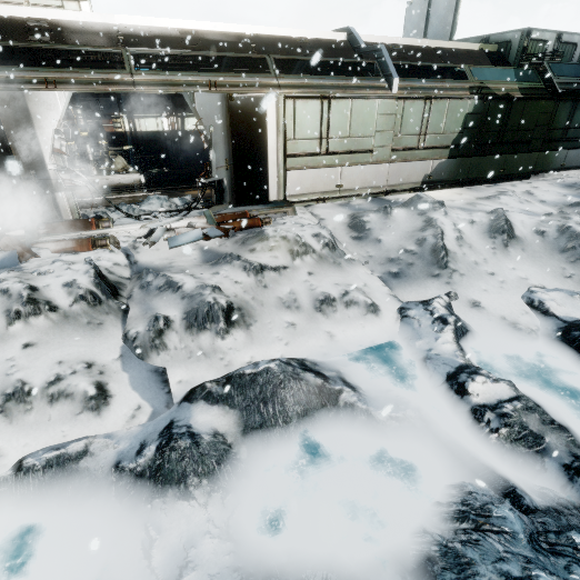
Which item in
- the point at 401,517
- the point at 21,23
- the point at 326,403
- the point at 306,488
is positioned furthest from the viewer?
the point at 21,23

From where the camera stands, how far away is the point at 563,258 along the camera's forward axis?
867 centimetres

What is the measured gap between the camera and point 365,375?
5.67 m

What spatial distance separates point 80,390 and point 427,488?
456 cm

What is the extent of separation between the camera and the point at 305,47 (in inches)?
455

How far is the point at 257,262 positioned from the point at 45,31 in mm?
8108

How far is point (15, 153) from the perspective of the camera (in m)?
7.59

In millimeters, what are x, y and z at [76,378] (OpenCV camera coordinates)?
(-2900, 1207, 4758)

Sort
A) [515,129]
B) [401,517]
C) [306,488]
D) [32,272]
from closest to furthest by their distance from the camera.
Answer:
[401,517] → [306,488] → [32,272] → [515,129]

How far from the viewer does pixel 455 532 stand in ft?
11.1

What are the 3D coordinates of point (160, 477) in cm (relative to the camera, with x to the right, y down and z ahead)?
(-145, 210, 386)

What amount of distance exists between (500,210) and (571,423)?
665 centimetres

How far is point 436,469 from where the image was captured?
4.25 m

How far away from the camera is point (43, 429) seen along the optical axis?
4362mm

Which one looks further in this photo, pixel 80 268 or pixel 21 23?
pixel 21 23

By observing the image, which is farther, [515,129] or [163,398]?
[515,129]

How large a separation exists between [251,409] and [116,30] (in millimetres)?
10531

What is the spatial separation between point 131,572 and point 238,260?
4926mm

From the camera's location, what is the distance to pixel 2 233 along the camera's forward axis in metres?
7.74

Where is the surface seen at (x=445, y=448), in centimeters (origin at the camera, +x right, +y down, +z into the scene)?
(198, 203, 443)

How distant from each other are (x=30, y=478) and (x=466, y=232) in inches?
385

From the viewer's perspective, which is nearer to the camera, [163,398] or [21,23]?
[163,398]

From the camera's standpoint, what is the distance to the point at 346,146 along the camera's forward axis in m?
10.8
